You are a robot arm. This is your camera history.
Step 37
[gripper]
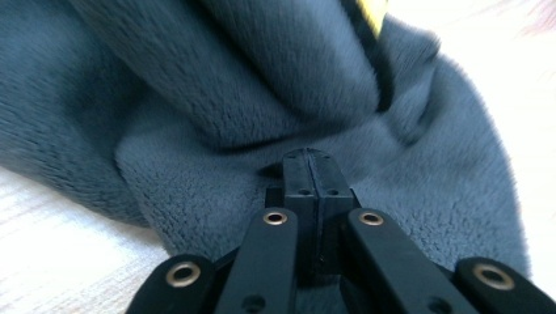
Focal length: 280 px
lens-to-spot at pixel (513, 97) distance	6 inches
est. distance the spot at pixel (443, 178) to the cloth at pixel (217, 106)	4 inches
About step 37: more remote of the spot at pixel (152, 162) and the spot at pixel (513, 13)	the spot at pixel (513, 13)
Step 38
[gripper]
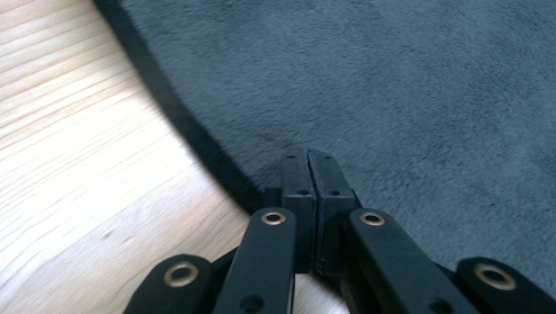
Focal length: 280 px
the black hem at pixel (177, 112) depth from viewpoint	5 inches
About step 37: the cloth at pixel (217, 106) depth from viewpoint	4 inches
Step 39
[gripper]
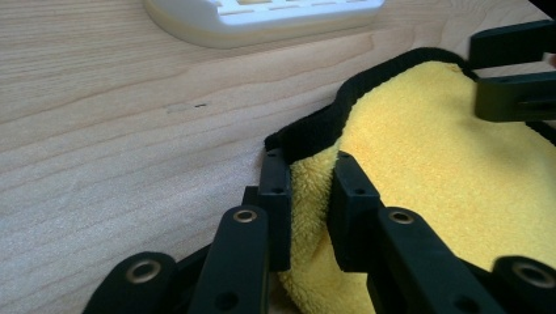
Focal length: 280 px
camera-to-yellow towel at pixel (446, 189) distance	5 inches
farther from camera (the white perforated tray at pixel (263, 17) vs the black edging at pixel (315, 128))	the white perforated tray
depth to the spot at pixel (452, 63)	7 inches
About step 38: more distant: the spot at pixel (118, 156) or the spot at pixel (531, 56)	the spot at pixel (531, 56)
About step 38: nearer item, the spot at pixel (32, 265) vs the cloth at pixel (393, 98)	the spot at pixel (32, 265)
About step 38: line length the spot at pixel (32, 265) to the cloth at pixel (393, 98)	6 inches
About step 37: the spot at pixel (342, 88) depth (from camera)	4 inches
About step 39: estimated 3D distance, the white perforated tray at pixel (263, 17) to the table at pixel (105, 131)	4 inches
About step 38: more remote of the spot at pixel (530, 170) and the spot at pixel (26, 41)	the spot at pixel (530, 170)
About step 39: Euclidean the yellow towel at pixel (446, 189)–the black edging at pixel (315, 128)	3 inches
